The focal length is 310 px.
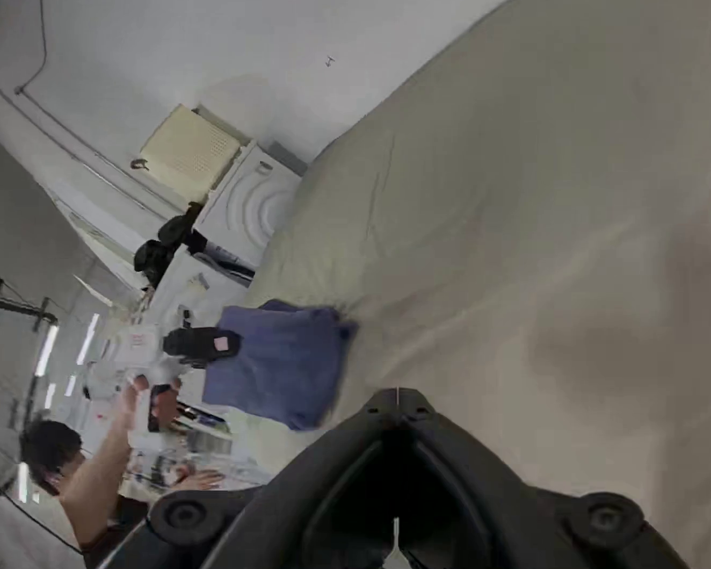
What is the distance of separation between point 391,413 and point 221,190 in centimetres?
143.9

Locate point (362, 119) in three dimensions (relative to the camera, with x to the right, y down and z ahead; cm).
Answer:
(1.2, -66.7, 112.3)

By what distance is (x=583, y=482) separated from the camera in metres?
0.107

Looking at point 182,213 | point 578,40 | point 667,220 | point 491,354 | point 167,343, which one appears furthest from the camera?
point 182,213

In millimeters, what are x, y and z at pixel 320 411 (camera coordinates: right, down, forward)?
(-44, 150, 344)

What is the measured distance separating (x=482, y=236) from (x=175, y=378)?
525 mm

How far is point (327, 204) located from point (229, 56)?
1.045m

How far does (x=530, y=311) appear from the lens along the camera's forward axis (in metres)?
0.184

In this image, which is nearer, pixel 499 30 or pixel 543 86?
pixel 543 86

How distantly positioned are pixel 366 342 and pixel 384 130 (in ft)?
1.986

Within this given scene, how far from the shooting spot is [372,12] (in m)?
0.767

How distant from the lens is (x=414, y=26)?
2.523 feet

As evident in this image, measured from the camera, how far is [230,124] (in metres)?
1.505

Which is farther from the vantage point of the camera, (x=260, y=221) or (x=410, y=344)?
(x=260, y=221)

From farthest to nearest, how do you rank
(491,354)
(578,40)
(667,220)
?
(578,40), (491,354), (667,220)

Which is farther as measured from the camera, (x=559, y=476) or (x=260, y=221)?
(x=260, y=221)

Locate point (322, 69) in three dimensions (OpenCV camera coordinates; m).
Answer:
(-0.165, -0.871, 1.049)

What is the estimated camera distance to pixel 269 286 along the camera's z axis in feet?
2.842

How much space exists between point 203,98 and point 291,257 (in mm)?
1295

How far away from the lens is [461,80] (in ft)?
1.572

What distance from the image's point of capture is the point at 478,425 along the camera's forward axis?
0.587 ft

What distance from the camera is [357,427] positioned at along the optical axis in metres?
0.086

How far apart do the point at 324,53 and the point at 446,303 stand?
119.0cm
